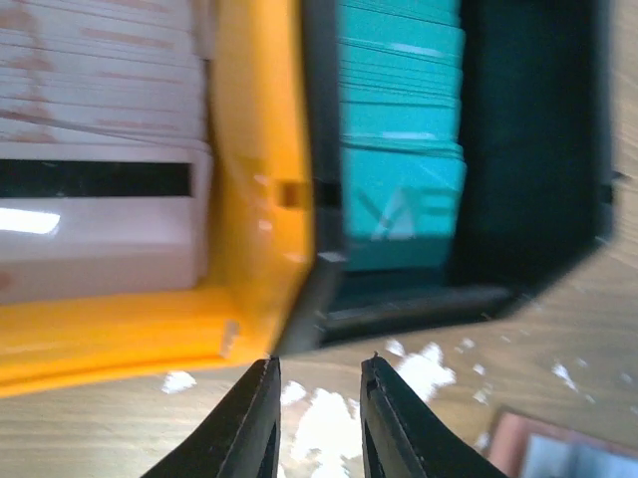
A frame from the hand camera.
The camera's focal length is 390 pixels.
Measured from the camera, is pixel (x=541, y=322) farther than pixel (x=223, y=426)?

Yes.

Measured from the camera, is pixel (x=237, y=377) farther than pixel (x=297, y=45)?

Yes.

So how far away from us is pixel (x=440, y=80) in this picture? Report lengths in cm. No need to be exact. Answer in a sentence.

In this image, the depth of pixel (x=440, y=80) is roughly 19 cm.

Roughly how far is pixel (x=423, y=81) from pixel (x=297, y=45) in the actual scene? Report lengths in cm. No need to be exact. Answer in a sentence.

Between pixel (x=423, y=81) and pixel (x=297, y=45), the distance is 11 cm.

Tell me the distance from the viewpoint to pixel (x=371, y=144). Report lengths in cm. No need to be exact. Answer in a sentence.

The distance between the lens and pixel (x=371, y=144) is 18 cm.

